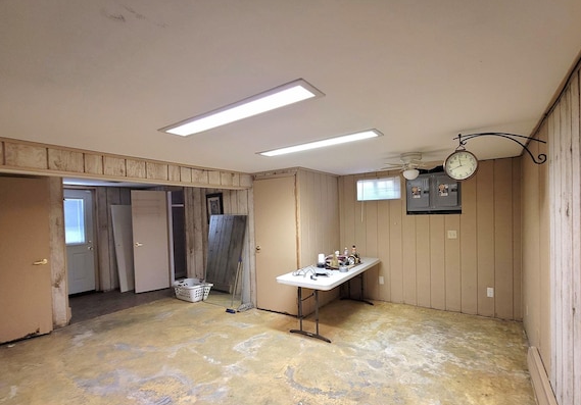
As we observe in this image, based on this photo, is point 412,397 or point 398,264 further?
point 398,264

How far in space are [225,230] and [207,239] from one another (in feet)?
2.67

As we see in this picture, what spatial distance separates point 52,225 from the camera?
4.13m

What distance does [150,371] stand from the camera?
2.82 meters

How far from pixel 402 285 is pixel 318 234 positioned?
5.47 ft

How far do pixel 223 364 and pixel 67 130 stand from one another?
2.55m

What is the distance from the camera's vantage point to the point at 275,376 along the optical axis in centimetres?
265

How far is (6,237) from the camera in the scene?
3.62 m

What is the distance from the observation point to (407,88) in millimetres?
1504

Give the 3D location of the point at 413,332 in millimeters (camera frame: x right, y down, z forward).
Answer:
(1590, 1671, 3526)

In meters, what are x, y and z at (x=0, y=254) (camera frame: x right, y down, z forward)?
(-3.57, 0.64, 3.60)

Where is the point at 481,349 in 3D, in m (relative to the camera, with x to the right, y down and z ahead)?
(2.14, 1.64, 3.02)

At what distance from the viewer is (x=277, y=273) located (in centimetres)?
447

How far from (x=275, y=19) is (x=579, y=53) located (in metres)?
1.35

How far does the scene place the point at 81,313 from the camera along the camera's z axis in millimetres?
4647

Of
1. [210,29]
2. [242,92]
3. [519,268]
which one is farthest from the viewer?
[519,268]

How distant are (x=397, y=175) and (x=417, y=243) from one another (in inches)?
45.6

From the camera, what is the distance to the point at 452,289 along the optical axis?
417cm

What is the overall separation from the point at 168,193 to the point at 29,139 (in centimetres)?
384

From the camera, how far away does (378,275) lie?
4867 mm

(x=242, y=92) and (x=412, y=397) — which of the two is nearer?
(x=242, y=92)

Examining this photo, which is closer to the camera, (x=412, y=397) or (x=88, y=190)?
(x=412, y=397)

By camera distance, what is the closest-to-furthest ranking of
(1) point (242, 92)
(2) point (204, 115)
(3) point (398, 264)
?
(1) point (242, 92) → (2) point (204, 115) → (3) point (398, 264)
